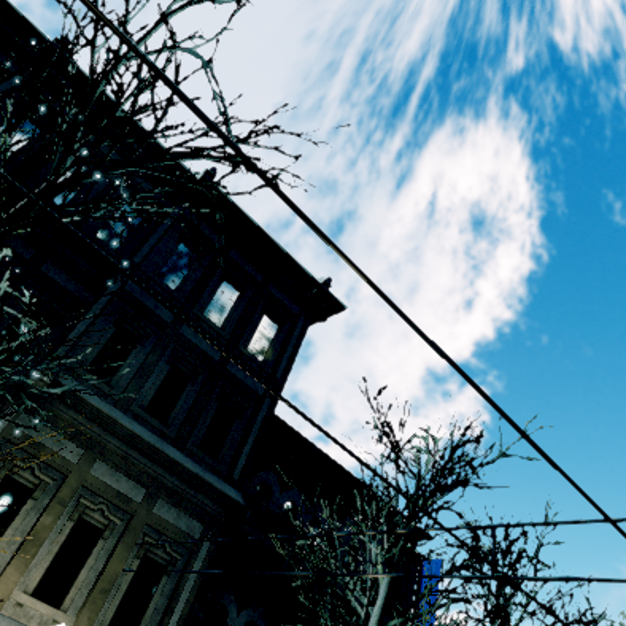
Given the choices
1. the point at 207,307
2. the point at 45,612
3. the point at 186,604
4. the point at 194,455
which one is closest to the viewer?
the point at 45,612

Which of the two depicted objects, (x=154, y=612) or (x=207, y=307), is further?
(x=207, y=307)

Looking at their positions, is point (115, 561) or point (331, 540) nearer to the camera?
point (115, 561)

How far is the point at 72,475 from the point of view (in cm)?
1055

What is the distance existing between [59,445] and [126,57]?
7.82 meters

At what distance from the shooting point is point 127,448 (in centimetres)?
1136

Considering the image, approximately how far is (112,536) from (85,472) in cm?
141

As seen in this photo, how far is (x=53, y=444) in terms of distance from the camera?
1054 centimetres

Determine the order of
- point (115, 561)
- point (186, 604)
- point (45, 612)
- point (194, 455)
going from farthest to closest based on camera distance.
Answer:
point (194, 455) > point (186, 604) > point (115, 561) > point (45, 612)

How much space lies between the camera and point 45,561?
1003cm

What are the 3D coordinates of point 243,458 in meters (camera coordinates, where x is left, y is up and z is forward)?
(1.70, -3.55, 13.29)

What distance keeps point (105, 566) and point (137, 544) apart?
94 centimetres

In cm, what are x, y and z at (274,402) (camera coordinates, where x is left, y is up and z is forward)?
(104, -238, 1443)

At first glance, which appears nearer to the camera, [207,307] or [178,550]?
[178,550]

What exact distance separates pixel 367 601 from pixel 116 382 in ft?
22.4

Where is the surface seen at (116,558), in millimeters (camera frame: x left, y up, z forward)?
(3823, -4725, 10702)

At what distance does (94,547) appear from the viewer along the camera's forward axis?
35.0ft

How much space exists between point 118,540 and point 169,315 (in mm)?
5010

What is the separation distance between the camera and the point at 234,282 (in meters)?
14.9

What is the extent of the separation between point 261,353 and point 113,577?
6315 mm

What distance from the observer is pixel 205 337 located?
331 centimetres

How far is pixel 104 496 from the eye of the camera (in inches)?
428

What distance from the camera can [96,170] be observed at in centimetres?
679
